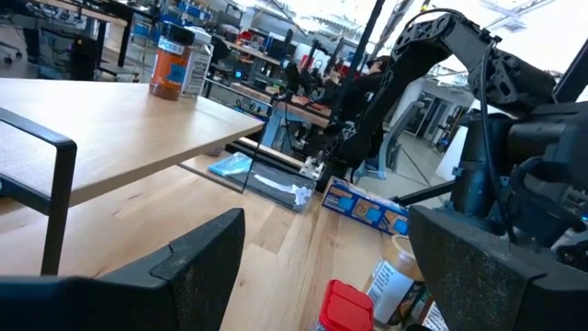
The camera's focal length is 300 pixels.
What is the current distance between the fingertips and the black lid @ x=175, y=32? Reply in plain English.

roughly 41cm

